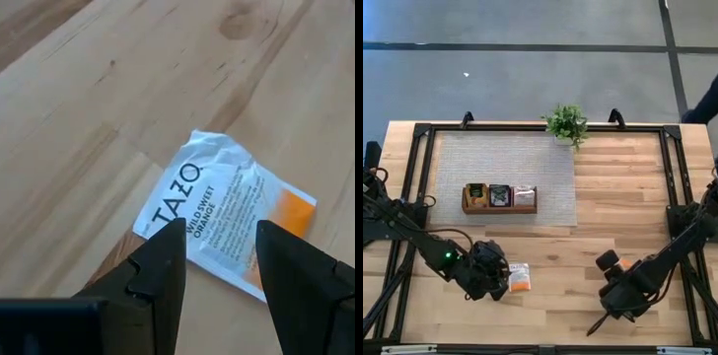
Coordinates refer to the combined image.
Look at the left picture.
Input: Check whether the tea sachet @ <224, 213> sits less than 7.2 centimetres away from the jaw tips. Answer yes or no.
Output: yes
